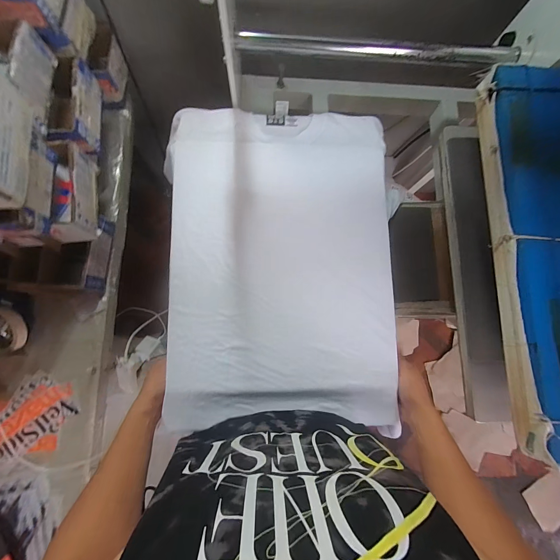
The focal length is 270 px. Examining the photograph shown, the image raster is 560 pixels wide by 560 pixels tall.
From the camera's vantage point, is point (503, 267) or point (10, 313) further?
point (10, 313)

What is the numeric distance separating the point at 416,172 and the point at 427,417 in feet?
3.494

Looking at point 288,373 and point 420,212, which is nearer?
point 288,373

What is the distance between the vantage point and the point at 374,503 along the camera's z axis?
214 mm

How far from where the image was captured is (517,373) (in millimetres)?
399

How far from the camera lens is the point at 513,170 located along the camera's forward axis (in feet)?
1.392

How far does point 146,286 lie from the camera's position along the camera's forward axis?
883mm

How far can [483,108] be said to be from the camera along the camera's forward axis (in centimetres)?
46.7

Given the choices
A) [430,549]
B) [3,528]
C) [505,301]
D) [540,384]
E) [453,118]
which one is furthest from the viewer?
[453,118]

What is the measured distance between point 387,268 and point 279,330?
0.757ft

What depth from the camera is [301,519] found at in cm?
20.3

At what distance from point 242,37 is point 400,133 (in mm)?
761

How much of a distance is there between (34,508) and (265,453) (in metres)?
0.581

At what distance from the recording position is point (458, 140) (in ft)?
1.855

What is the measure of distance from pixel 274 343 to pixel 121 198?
50.8 centimetres

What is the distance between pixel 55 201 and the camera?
0.466 meters

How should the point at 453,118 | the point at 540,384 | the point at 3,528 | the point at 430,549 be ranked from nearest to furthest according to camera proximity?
the point at 430,549 → the point at 540,384 → the point at 3,528 → the point at 453,118

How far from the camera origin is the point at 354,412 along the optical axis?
471mm

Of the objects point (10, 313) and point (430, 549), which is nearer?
point (430, 549)

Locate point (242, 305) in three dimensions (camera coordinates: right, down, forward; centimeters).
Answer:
(-6.5, 4.4, 47.0)

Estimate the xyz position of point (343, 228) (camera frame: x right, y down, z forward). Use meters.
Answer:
(0.117, -0.096, 0.495)

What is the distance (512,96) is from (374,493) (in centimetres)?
60.2

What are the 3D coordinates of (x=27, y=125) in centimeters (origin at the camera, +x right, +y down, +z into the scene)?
(-34.8, -21.4, 37.0)
